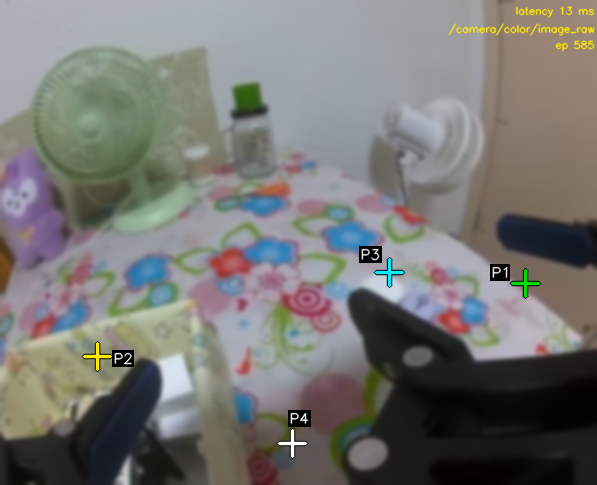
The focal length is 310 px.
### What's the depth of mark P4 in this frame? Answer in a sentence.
The distance between the camera and mark P4 comes out to 21.3 centimetres.

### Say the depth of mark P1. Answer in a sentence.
The z-distance from the camera to mark P1 is 114.8 centimetres.

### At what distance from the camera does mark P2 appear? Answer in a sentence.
The distance between the camera and mark P2 comes out to 20.9 centimetres.

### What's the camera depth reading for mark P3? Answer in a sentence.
Mark P3 sits 36.6 centimetres from the camera.

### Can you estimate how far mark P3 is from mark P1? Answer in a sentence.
distance from mark P1 to mark P3 is roughly 122.7 centimetres

